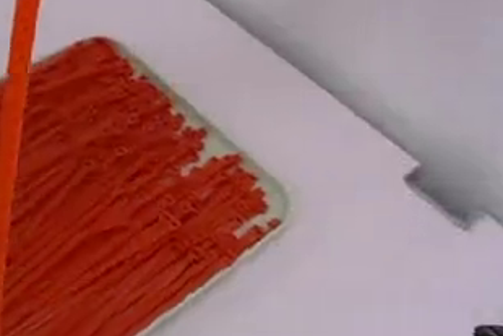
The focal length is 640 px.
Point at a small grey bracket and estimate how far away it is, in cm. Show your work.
Location: (442, 193)
Opposite edges: (414, 170), (476, 220)
Span in pixels = sqrt((476 - 414)^2 + (220 - 170)^2) = 80 px
Actual span: about 6.4 cm
Distance = focal length * actual span / span in pixels = 640 * 6.4 / 80 = 51.2 cm
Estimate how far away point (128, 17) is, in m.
0.653
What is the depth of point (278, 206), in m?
0.509
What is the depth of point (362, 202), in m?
0.526
